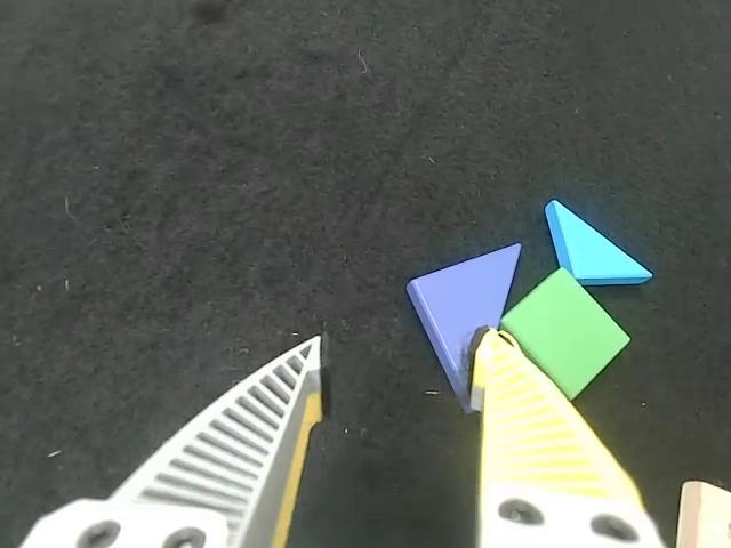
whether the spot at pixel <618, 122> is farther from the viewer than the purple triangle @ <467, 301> Yep.
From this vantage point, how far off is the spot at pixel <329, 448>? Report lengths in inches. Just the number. 6.4
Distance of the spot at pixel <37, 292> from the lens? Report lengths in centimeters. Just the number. 16.6
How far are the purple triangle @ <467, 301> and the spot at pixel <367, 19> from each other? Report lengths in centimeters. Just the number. 14.0
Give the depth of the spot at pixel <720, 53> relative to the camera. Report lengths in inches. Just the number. 10.5
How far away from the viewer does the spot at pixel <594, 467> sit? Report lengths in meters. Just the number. 0.087
